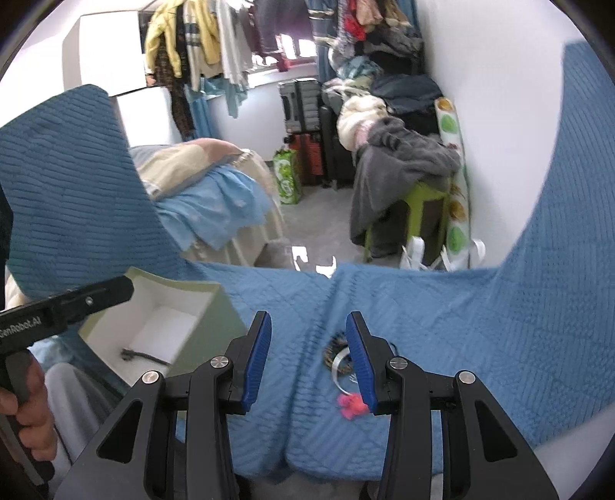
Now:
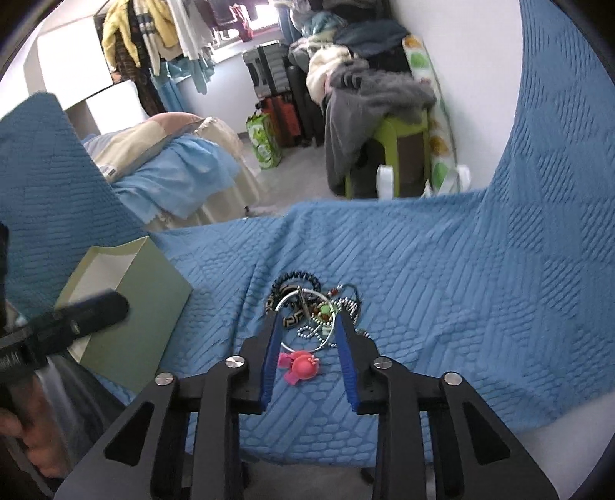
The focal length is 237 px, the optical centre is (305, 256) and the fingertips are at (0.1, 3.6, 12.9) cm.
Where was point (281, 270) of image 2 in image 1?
[335, 326]
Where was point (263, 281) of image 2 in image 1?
[320, 334]
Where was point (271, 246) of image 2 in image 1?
[326, 304]
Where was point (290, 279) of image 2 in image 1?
[344, 335]
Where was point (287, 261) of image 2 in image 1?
[339, 318]
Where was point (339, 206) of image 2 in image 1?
[380, 272]
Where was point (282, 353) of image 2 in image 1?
[341, 394]
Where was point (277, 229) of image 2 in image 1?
[330, 288]
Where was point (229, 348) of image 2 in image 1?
[293, 389]
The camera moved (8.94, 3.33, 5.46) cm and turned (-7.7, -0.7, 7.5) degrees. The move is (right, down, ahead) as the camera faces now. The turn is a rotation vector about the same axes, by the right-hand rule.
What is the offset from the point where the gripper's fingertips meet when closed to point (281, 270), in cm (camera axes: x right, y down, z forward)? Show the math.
Match in image 1: (335, 326)
Lens distortion: small
Corrected for the turn = (335, 326) rotated by (7.7, 0.7, -7.5) degrees = (344, 288)
Parallax in x = 344 - 281 = 63 px
Pixels from centre = 344 - 305 = 39 px
Depth = (focal length · move right - pixels from centre · move ahead) / parallax = (237 · 8.94 - 39 · 5.46) / 63 = (2118.78 - 212.94) / 63 = 1905.84 / 63 = 30.3 cm
Right of the camera = (x - centre x) · depth / focal length = (281 - 305) · 30.3 / 237 = -3.1 cm
Down from the camera = (y - centre y) · depth / focal length = (270 - 256) · 30.3 / 237 = 1.8 cm
Offset = (right, down, depth) - fingertips = (-3.1, 1.8, 30.3) - (0.1, 3.6, 12.9) = (-3.2, -1.8, 17.4) cm
Between the fingers? no
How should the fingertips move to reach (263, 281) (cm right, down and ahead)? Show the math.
Match in image 1: (320, 334)
Lens distortion: small
Corrected for the turn = (320, 334) rotated by (7.7, 0.7, -7.5) degrees = (330, 297)
Parallax in x = 330 - 263 = 67 px
Pixels from centre = 330 - 305 = 25 px
Depth = (focal length · move right - pixels from centre · move ahead) / parallax = (237 · 8.94 - 25 · 5.46) / 67 = (2118.78 - 136.5) / 67 = 1982.28 / 67 = 29.6 cm
Right of the camera = (x - centre x) · depth / focal length = (263 - 305) · 29.6 / 237 = -5.2 cm
Down from the camera = (y - centre y) · depth / focal length = (281 - 256) · 29.6 / 237 = 3.1 cm
Offset = (right, down, depth) - fingertips = (-5.2, 3.1, 29.6) - (0.1, 3.6, 12.9) = (-5.3, -0.5, 16.7) cm
Between the fingers? no
